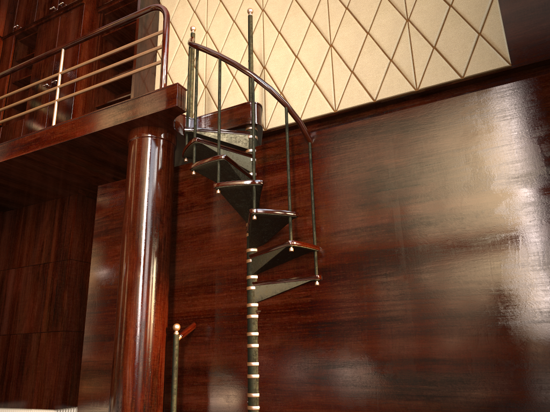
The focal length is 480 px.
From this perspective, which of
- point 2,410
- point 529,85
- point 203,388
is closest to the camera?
point 529,85

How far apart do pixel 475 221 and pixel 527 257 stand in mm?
287

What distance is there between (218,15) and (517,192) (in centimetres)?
323

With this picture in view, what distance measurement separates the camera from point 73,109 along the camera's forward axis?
174 inches

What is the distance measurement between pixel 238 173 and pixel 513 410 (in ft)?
6.05

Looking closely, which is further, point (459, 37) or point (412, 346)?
point (459, 37)

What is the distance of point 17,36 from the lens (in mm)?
5228

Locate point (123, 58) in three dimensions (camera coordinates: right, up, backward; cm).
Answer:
(-151, 147, -474)

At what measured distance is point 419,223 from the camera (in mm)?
2515

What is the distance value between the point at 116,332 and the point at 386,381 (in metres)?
1.55

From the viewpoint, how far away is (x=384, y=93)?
3.44 m

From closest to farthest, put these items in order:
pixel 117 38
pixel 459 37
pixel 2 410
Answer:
pixel 459 37
pixel 2 410
pixel 117 38

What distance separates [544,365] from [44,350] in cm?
373

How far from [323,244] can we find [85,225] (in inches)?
102

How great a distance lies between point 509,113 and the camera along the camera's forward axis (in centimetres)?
244

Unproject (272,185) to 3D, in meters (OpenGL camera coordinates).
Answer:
(-0.02, 0.13, -3.01)

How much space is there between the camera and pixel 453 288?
7.73 ft

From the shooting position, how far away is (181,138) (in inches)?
131

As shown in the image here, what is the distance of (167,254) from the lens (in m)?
3.00

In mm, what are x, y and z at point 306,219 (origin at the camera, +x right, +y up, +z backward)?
(187, -82, -2835)

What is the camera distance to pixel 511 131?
7.94ft

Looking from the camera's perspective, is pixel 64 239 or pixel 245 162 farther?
pixel 64 239

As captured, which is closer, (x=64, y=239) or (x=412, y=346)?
(x=412, y=346)
